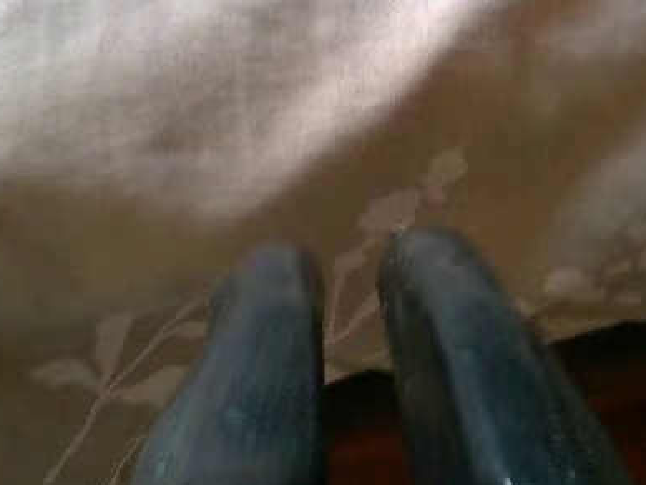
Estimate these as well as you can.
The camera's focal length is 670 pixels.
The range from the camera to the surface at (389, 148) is 15 centimetres.
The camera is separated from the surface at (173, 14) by 14 centimetres.
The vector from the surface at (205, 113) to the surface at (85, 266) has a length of 5 centimetres.
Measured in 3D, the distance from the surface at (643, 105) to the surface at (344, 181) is 7 centimetres.
